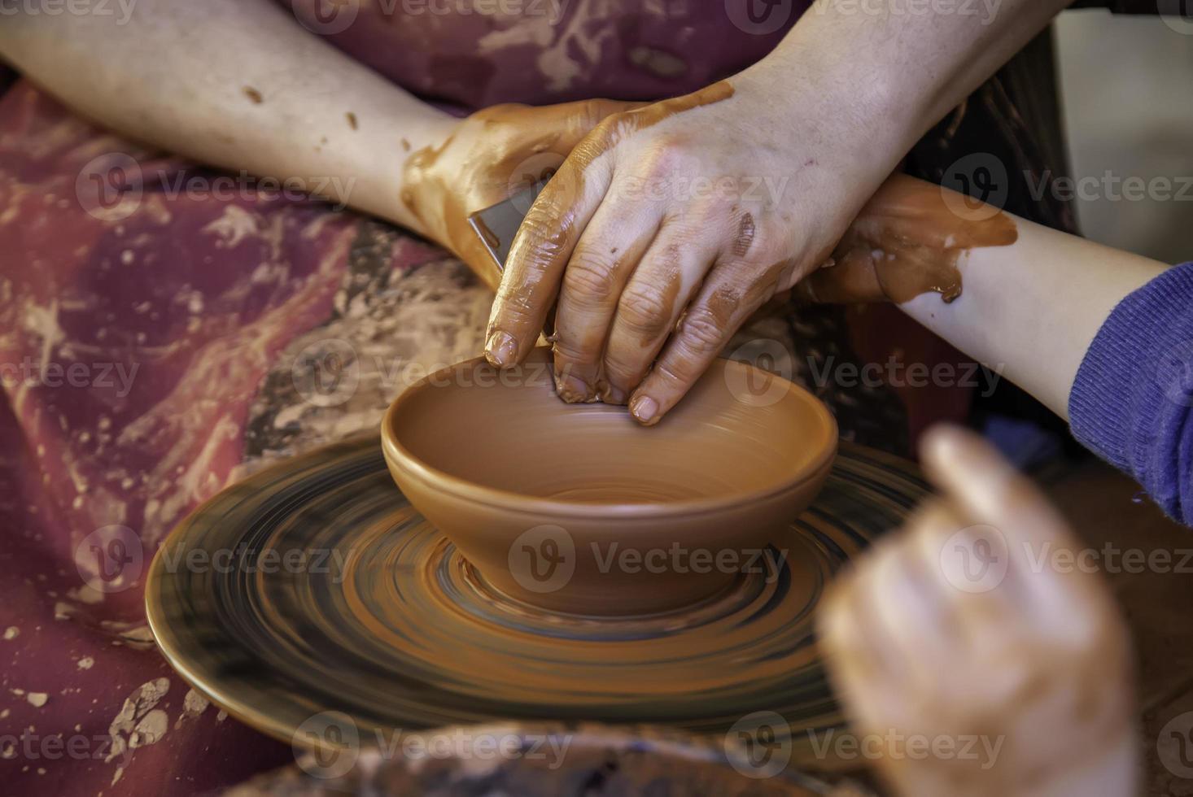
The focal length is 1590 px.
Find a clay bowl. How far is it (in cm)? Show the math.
Pixel: (607, 481)
Endpoints: (393, 474), (819, 488)
Apparent size = sqrt((819 - 393)**2 + (488 - 474)**2) = 426 px
True size ~ 16.5 cm
Distance from the camera = focal length * true size / apparent size = 1590 * 16.5 / 426 = 61.6 cm
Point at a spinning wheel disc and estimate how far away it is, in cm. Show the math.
Pixel: (468, 646)
Endpoints: (151, 605), (808, 623)
Apparent size = sqrt((808 - 151)**2 + (623 - 605)**2) = 657 px
True size ~ 23.5 cm
Distance from the camera = focal length * true size / apparent size = 1590 * 23.5 / 657 = 56.9 cm
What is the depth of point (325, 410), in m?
0.726
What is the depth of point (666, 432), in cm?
66.0
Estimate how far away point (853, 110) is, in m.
0.670
